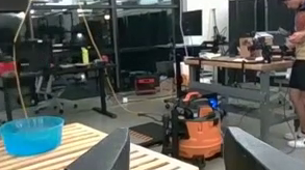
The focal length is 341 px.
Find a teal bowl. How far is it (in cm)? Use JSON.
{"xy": [31, 134], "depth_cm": 60.2}
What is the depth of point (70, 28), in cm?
464.2
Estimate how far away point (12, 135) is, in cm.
60.3
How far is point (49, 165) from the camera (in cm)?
54.8
